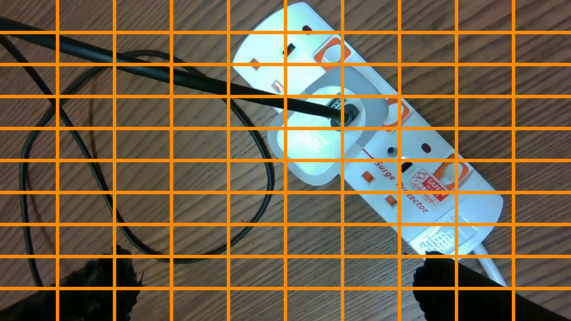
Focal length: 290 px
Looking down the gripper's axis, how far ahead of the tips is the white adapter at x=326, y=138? About 84 millimeters
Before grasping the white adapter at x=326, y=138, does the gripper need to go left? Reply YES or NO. NO
